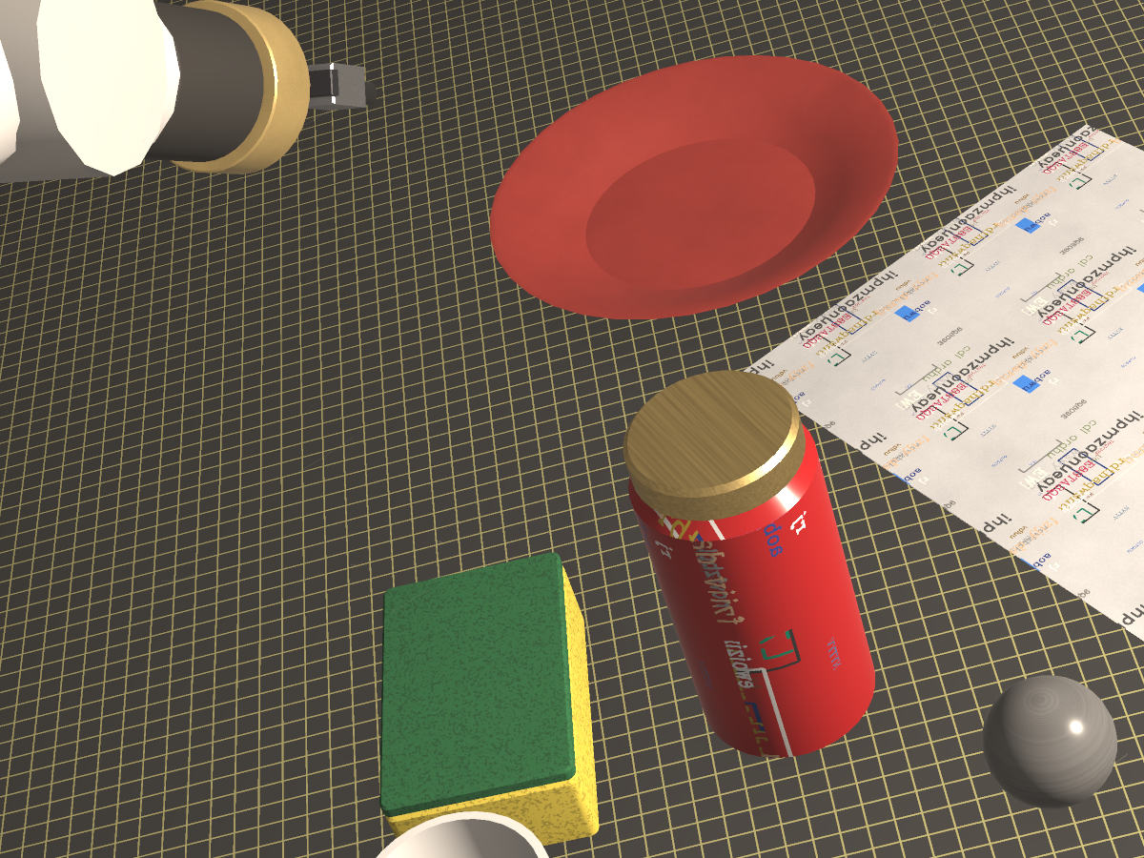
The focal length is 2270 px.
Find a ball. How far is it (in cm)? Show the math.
Location: (1049, 742)
Endpoints: (993, 704), (1105, 779)
Size in the image = √((1105 - 993)² + (779 - 704)²) = 135 px
Actual size ≈ 4.4 cm
Depth = focal length · actual size / size in the image = 2270 · 4.4 / 135 = 74.0 cm
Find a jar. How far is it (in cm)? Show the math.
Location: (749, 561)
Endpoints: (662, 593), (838, 535)
Size in the image = √((838 - 662)² + (593 - 535)²) = 185 px
Actual size ≈ 6.3 cm
Depth = focal length · actual size / size in the image = 2270 · 6.3 / 185 = 77.3 cm
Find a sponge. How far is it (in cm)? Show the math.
Location: (488, 701)
Endpoints: (381, 711), (588, 695)
Size in the image = √((588 - 381)² + (711 - 695)²) = 208 px
Actual size ≈ 7.8 cm
Depth = focal length · actual size / size in the image = 2270 · 7.8 / 208 = 85.1 cm
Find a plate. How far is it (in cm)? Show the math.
Location: (694, 187)
Endpoints: (490, 238), (896, 136)
Size in the image = √((896 - 490)² + (238 - 136)²) = 419 px
Actual size ≈ 19.3 cm
Depth = focal length · actual size / size in the image = 2270 · 19.3 / 419 = 104.6 cm
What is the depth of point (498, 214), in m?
1.075
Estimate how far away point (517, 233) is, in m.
1.067
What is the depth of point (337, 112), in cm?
122.0
